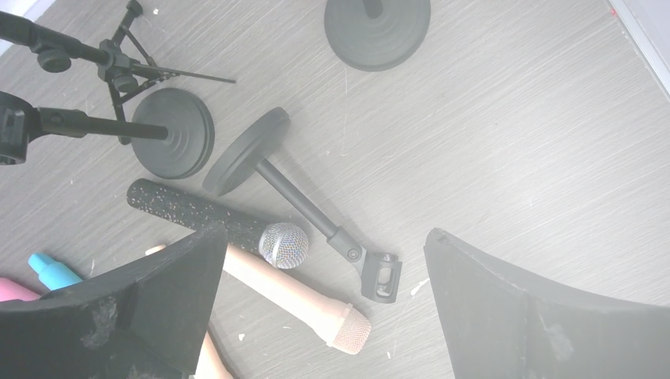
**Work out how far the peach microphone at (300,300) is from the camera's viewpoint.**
0.369 m

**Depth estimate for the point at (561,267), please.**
0.338 m

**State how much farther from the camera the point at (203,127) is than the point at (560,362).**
0.338 m

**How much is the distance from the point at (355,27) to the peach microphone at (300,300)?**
0.292 m

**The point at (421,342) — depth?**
0.378 m

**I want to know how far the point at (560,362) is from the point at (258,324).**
0.407 m

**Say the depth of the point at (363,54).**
0.350 m

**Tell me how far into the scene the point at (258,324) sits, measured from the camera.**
0.424 m

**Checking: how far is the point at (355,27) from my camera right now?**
0.347 m

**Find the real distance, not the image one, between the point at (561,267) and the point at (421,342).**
0.164 m

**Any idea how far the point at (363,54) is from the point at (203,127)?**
0.201 m

